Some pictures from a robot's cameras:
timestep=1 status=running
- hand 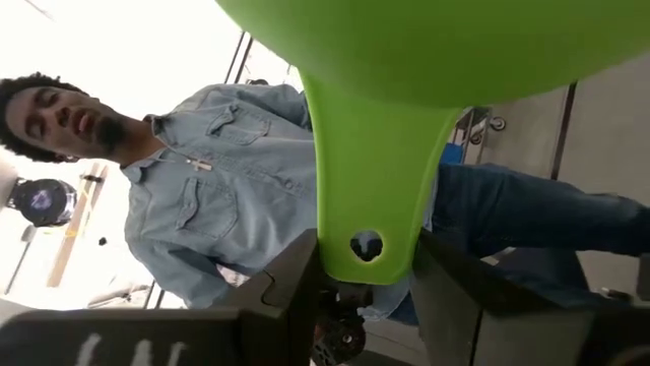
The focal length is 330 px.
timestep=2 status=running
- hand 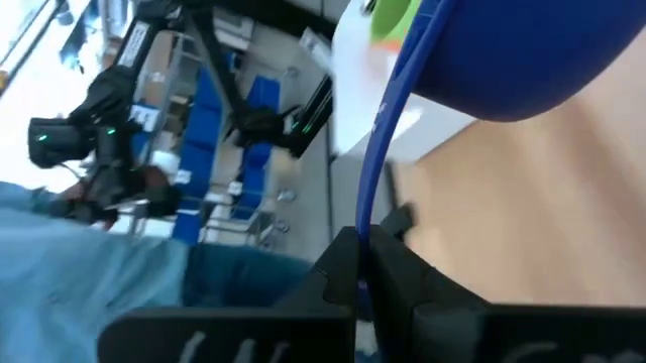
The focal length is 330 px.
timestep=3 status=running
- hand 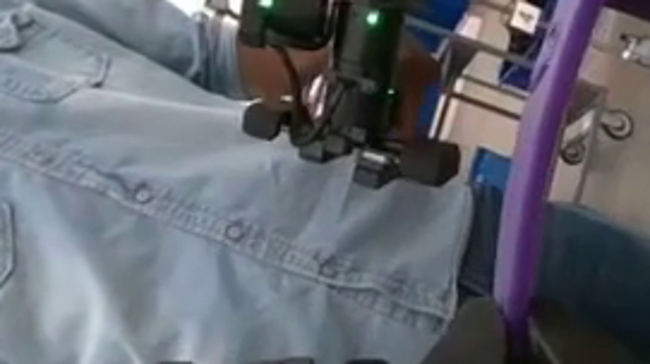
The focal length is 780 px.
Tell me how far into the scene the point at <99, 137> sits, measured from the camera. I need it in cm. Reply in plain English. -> I'd estimate 70.2 cm.
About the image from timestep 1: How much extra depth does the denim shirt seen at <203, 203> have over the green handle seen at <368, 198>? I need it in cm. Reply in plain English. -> Around 51.7 cm, I think.
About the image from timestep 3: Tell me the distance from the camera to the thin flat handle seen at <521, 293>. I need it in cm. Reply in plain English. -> The thin flat handle seen at <521, 293> sits about 9.5 cm away.
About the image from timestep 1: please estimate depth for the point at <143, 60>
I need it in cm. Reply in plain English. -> Close to 258.1 cm.
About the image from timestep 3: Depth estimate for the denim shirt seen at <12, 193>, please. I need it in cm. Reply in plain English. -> The denim shirt seen at <12, 193> sits about 68.0 cm away.
